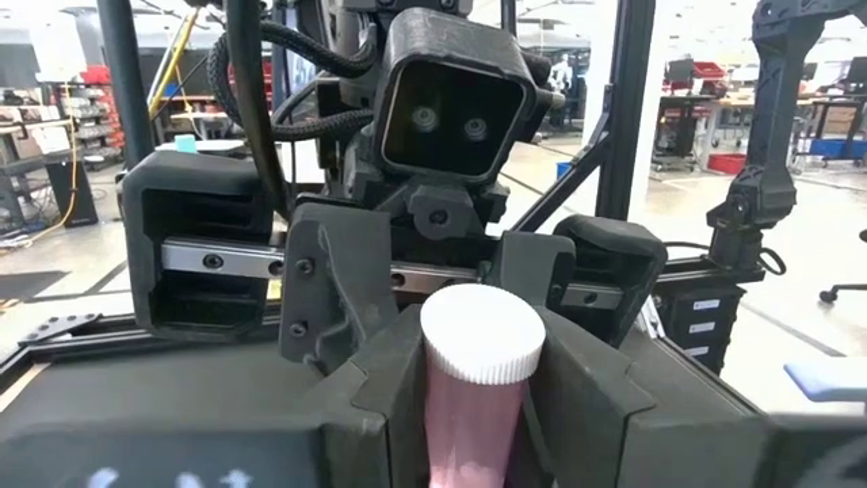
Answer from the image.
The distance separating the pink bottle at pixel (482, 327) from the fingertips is 1.8 centimeters.
